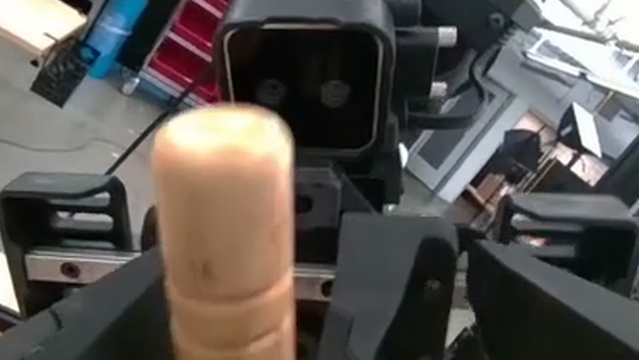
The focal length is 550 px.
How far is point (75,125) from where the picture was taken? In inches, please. 128.5
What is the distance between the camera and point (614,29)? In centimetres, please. 484.3
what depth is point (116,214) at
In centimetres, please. 17.4
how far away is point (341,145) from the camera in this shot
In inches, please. 6.9
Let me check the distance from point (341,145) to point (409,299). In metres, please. 0.054
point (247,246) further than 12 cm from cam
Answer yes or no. No
